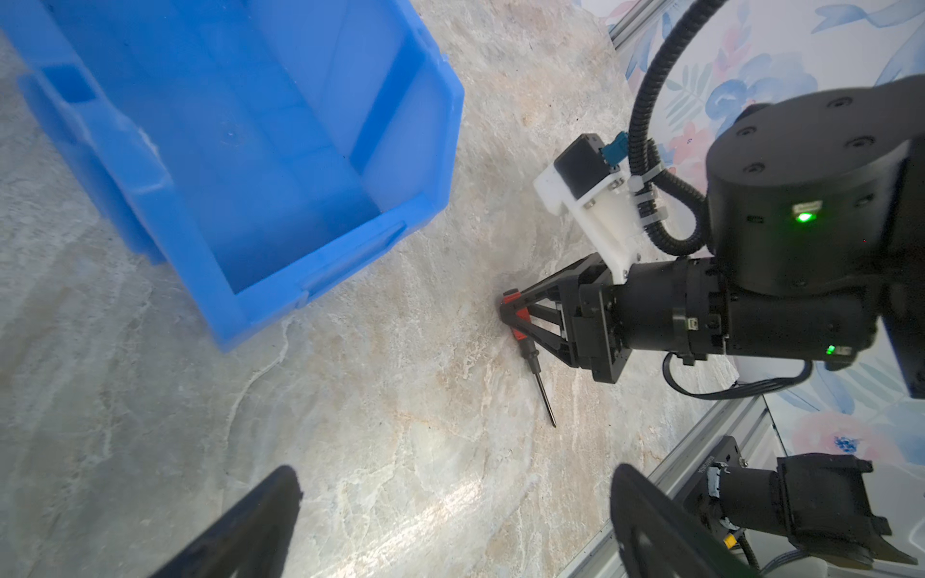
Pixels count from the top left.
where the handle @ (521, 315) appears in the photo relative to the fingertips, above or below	above
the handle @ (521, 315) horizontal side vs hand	right
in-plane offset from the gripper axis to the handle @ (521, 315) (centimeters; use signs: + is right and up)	[6, -5]
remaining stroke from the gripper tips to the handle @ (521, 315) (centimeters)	18
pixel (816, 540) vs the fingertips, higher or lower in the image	lower
